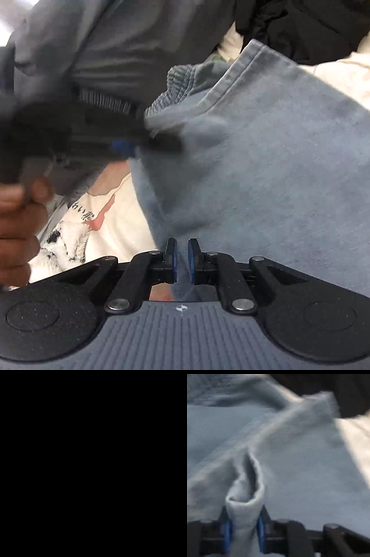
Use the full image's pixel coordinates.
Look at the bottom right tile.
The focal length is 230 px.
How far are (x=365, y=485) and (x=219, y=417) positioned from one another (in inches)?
8.01

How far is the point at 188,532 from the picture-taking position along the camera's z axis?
0.084m

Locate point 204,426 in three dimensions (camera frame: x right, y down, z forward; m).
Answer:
(-0.070, -0.037, 0.204)

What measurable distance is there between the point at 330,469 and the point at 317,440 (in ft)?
0.126

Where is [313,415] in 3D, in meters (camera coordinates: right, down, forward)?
(0.038, -0.053, 0.237)

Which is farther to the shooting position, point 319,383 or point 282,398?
point 319,383

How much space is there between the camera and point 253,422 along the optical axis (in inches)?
8.62

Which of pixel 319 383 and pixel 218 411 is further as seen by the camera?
pixel 319 383

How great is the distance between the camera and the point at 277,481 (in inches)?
8.97

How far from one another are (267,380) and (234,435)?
0.258ft

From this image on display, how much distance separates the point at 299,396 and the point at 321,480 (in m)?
0.143

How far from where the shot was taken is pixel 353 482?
0.276 meters

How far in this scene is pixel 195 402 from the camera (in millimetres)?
211

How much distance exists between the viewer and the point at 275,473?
228 mm

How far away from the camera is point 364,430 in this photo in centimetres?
36.5

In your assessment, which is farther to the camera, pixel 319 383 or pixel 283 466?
pixel 319 383

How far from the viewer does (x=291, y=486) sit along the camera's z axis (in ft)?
0.770

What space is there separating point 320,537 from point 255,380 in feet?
0.610

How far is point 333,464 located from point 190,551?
0.712 feet

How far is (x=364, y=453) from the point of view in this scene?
0.354 metres

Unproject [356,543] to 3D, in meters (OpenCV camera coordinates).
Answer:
(0.033, 0.032, 0.084)
